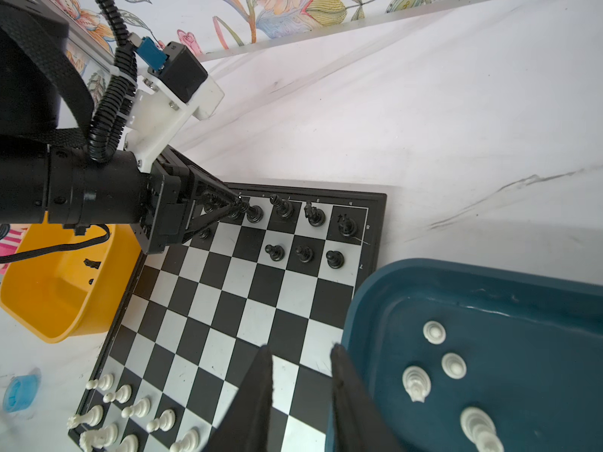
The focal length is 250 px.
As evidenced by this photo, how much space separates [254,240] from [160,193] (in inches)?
4.69

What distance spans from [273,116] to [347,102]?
11.0 centimetres

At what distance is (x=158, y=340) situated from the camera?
0.972 ft

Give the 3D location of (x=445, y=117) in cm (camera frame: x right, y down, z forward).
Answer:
(15.2, -10.8, 26.6)

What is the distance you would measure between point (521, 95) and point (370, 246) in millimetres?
203

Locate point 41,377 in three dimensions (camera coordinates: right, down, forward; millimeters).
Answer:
(-396, 216, 389)

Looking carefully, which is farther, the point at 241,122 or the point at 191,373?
the point at 241,122

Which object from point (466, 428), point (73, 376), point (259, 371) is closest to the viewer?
point (259, 371)

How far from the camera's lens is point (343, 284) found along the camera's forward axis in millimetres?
234

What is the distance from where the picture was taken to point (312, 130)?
33.0cm

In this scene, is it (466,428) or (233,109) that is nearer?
(466,428)

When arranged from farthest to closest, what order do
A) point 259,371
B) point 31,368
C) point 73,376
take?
point 31,368 → point 73,376 → point 259,371

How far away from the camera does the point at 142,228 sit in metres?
0.208

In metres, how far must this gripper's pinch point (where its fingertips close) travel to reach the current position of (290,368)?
0.151

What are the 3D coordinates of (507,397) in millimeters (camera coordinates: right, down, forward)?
(144, 112, 184)

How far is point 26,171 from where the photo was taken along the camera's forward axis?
0.488 ft

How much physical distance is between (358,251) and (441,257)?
0.239 feet

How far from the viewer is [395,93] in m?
0.299

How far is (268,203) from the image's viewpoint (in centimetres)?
29.5

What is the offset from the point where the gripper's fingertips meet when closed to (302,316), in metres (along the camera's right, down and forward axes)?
(0.003, 0.032, 0.143)

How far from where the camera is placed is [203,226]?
0.819 feet

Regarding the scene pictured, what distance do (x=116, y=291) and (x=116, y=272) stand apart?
2.5 centimetres

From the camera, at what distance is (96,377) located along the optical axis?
1.037 feet

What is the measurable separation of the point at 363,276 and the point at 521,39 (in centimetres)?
28.6

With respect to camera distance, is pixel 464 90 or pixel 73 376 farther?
pixel 73 376

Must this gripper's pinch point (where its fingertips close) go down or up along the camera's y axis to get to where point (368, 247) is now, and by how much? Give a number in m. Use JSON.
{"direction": "up", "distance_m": 0.028}

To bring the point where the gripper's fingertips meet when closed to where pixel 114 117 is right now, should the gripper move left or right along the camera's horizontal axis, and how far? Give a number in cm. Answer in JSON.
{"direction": "left", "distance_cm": 12.2}
